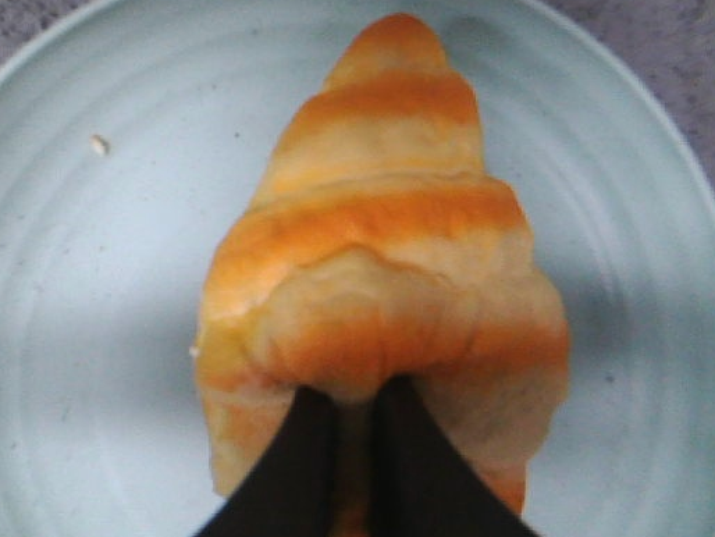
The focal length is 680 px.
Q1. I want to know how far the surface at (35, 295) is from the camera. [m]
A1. Around 0.160 meters.

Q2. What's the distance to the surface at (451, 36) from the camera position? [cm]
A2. Around 16.6 centimeters.

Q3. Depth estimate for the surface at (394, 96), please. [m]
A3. Around 0.123 meters.

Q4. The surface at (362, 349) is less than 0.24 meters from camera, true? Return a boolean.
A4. True

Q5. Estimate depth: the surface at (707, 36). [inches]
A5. Around 7.8 inches.

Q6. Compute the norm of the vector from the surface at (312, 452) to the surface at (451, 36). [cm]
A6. Around 11.6 centimeters.

